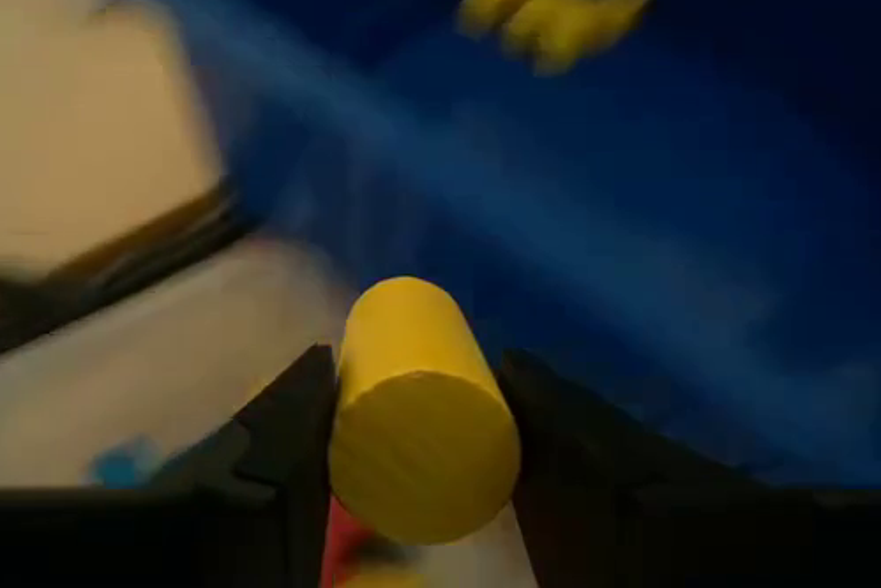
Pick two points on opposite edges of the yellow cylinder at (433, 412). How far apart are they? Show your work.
Real size ≈ 2.6 cm
Edge pixels: (340, 402), (512, 422)
Size in the image = √((512 - 340)² + (422 - 402)²) = 173 px
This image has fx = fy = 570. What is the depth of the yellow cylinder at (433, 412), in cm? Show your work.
Depth = focal length · real size / size in the image = 570 · 2.6 / 173 = 8.6 cm
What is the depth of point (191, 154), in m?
0.508
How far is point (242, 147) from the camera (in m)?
0.318
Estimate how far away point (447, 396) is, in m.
0.087
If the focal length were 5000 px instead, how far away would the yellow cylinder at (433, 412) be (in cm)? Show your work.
Depth = focal length · real size / size in the image = 5000 · 2.6 / 173 = 75.1 cm
